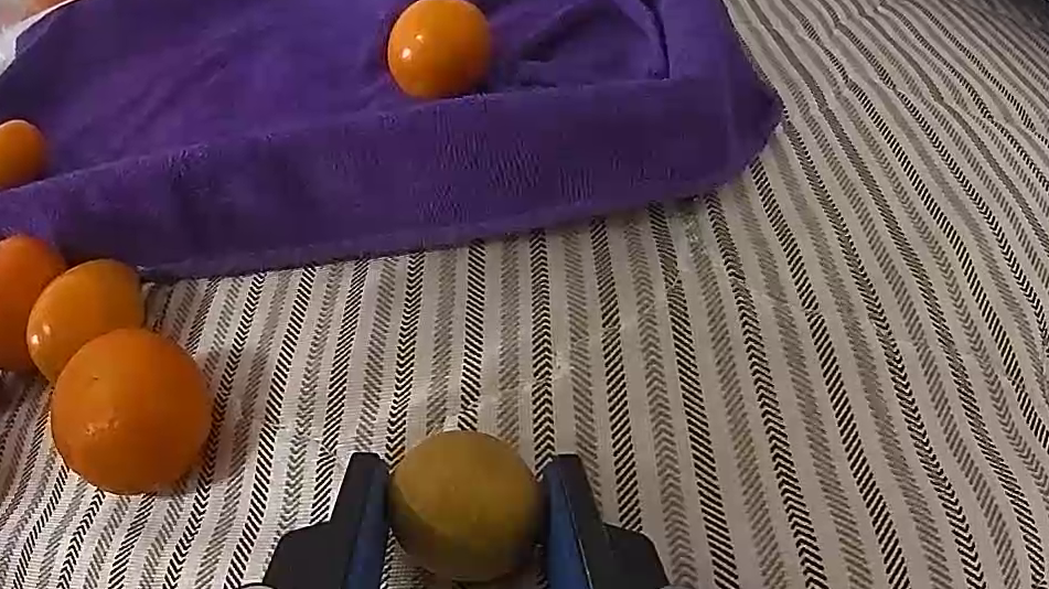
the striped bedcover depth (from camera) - 12.6 cm
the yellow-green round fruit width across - 2.5 cm
